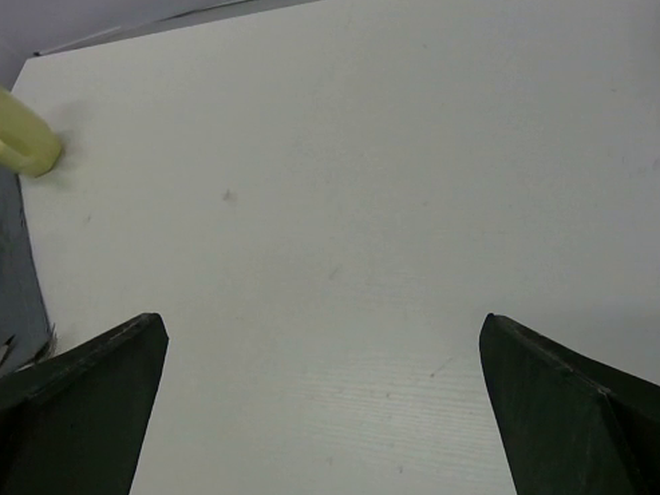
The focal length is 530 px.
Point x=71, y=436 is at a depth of 9.5 centimeters.
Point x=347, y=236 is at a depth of 44.6 centimeters.
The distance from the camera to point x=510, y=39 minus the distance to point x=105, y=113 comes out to -20.6 centimeters.
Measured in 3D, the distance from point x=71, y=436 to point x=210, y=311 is 38.2 centimeters.
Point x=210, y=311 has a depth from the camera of 47.2 centimeters.
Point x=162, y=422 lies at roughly 44.5 centimeters from the camera.
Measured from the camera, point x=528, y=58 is 45.8 centimeters away.
